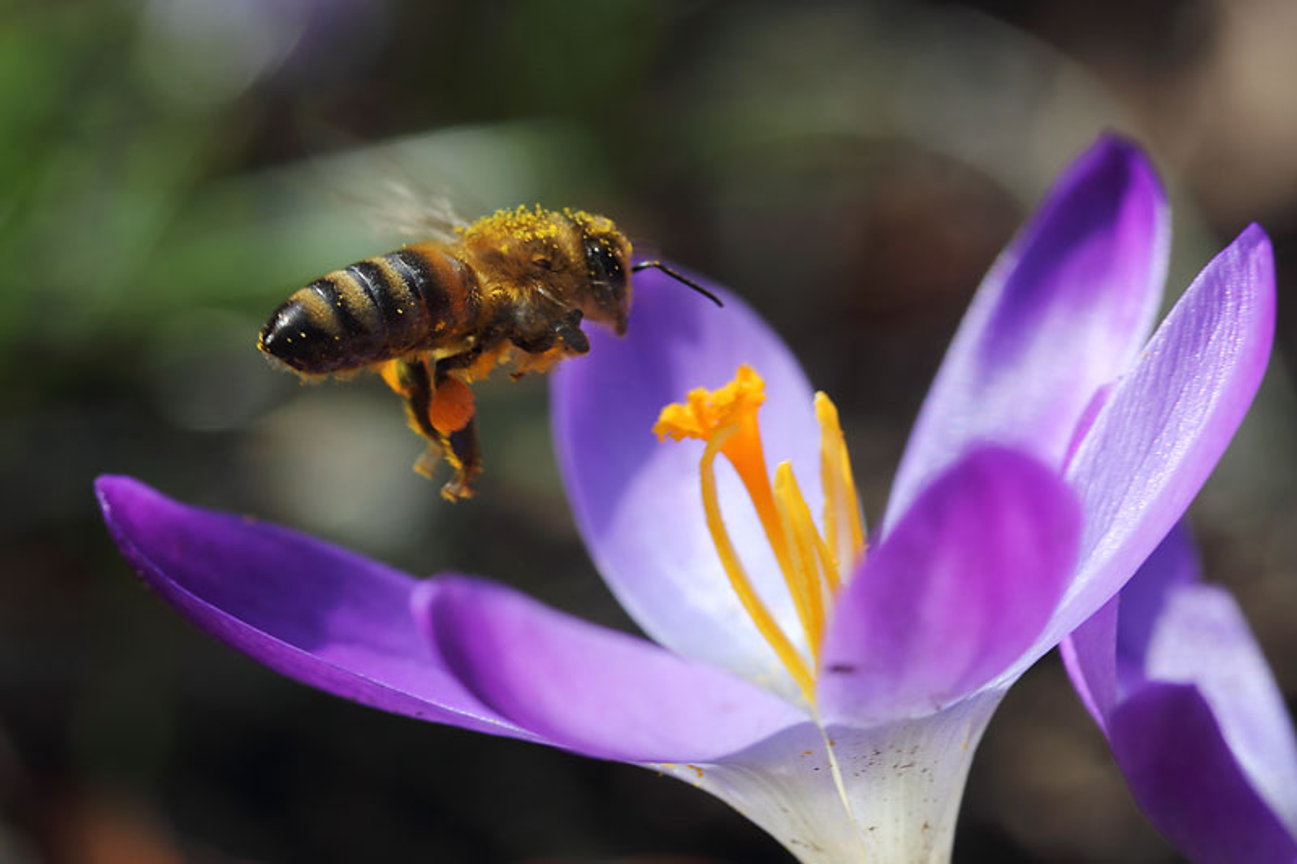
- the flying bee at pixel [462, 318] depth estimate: 8.1 centimeters
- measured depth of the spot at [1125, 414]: 7.2 centimeters
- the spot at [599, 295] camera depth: 8.4 centimeters
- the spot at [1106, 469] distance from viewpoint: 7.3 centimeters
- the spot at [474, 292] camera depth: 8.2 centimeters
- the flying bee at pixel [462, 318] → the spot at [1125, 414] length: 2.3 centimeters
